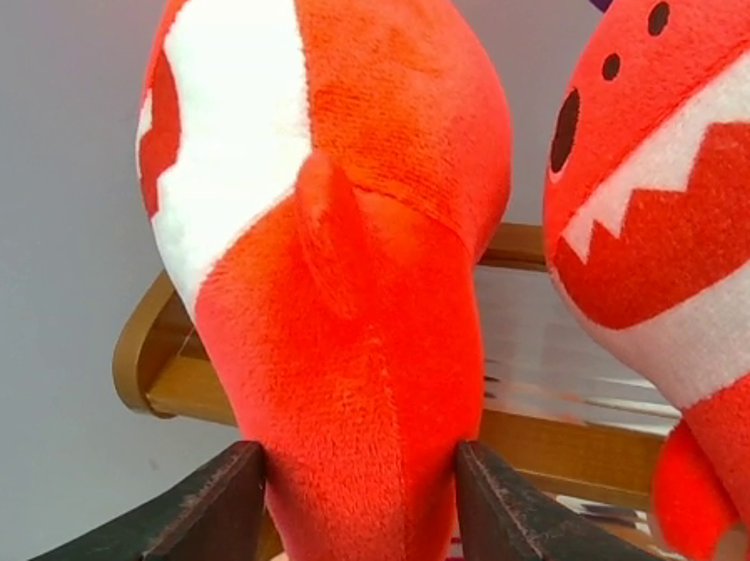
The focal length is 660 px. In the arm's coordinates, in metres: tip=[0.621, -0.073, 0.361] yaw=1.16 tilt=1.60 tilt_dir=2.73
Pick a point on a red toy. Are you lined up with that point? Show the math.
Red toy: pixel (730, 214)
Spot straight below the gripper: (358, 449)
Gap right in the image ≈ 0.080 m
Gap up in the image ≈ 0.020 m
Image right, in the arm's axes = (cos(yaw), sin(yaw)) = (cos(1.16), sin(1.16)) = (0.399, 0.917)
Image up, in the arm's axes = (-sin(yaw), cos(yaw)) = (-0.917, 0.399)
Move = gap right * image right + gap up * image up = 0.080 * (0.399, 0.917) + 0.020 * (-0.917, 0.399) = (0.014, 0.081) m
Target = tip + move = (0.621, -0.073) + (0.014, 0.081) = (0.635, 0.008) m
Length of the move = sqrt(0.014^2 + 0.081^2) = 0.082 m
Lined up (within 0.02 m)? 0.082 >= 0.02, so no
